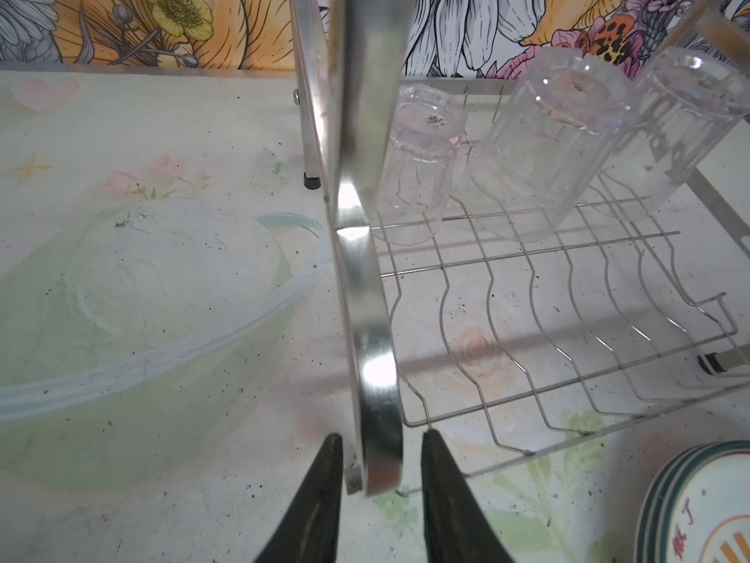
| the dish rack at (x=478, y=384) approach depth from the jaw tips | 11.0 cm |
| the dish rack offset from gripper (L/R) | Right: 7.1 cm |
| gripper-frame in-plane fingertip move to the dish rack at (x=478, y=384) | Right: 7.1 cm; down: 8.5 cm |
